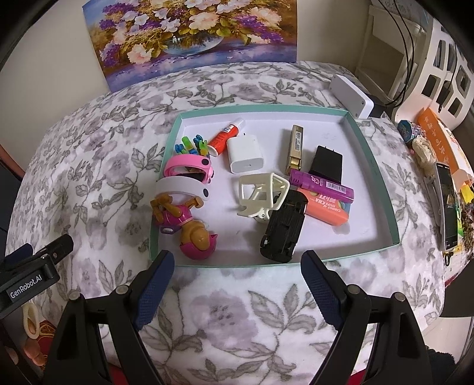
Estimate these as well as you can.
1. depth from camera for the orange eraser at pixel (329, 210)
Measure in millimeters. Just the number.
180
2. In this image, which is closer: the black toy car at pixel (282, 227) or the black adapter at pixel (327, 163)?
black toy car
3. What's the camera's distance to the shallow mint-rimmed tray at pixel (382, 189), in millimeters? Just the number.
186
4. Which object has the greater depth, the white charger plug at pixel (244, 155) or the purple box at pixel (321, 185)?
white charger plug
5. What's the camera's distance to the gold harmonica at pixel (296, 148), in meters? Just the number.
0.219
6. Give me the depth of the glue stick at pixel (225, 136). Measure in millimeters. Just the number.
237
